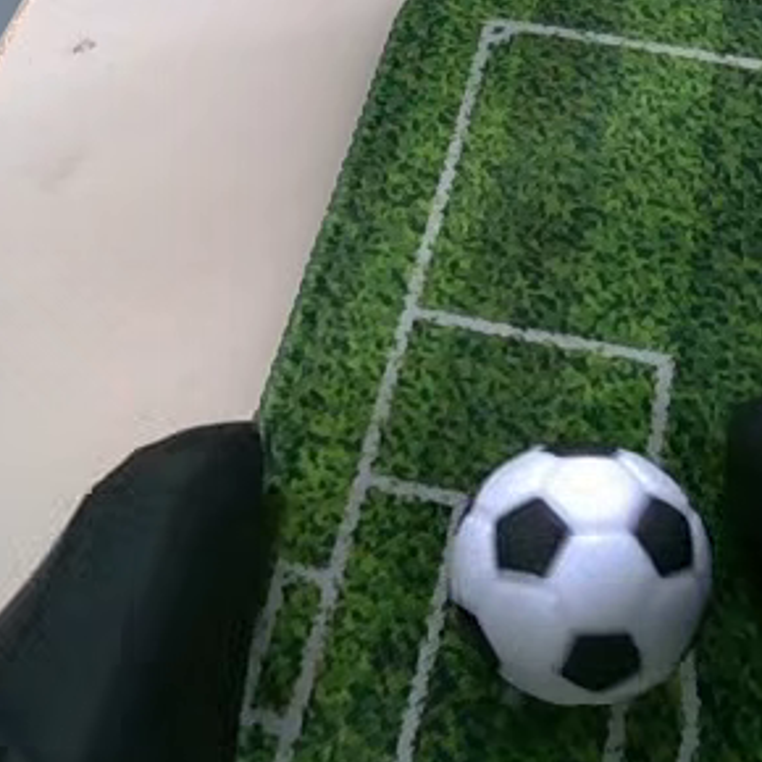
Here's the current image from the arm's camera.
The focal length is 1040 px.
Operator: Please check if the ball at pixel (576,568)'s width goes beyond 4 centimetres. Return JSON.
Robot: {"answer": false}
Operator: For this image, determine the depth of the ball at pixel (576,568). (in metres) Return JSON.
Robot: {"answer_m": 0.085}
